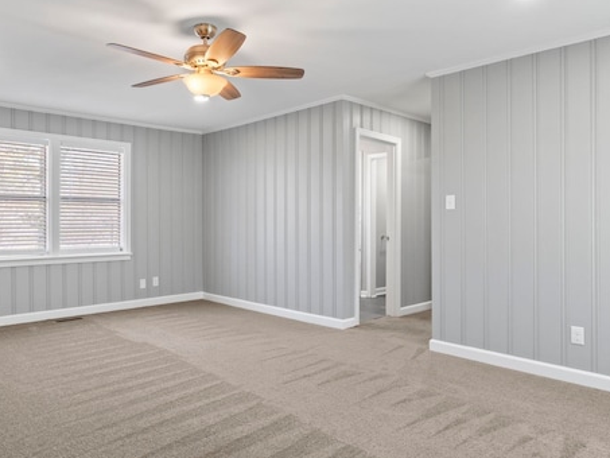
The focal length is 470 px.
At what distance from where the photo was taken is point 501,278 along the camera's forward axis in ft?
13.1

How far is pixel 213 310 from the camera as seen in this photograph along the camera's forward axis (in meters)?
6.08

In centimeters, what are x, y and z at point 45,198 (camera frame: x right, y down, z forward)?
(-309, -36, 537)

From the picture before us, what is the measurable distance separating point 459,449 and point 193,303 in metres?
4.61

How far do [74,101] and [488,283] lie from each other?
4.53 metres

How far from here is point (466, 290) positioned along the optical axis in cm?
419

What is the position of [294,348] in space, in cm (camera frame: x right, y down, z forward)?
(-11, 108, 439)

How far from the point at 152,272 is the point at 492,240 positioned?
435 centimetres

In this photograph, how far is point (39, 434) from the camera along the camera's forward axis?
2537 mm

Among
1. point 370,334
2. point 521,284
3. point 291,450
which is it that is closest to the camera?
point 291,450

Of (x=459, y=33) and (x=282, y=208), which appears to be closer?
(x=459, y=33)

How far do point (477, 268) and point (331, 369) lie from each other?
1.49 metres

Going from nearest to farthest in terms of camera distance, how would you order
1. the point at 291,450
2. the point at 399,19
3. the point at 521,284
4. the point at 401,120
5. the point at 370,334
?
the point at 291,450, the point at 399,19, the point at 521,284, the point at 370,334, the point at 401,120

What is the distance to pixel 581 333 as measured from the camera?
11.8 feet

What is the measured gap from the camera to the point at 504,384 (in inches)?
140

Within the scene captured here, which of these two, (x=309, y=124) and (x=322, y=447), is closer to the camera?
(x=322, y=447)

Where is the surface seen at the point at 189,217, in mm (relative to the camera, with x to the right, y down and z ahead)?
(-1703, -170, 6806)

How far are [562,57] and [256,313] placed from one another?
416 centimetres

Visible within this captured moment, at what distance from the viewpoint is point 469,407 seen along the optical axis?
123 inches

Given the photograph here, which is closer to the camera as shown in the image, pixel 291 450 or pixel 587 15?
pixel 291 450

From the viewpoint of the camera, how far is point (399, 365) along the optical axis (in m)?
3.95

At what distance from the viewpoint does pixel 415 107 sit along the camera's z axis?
560 centimetres

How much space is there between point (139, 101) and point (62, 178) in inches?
57.5
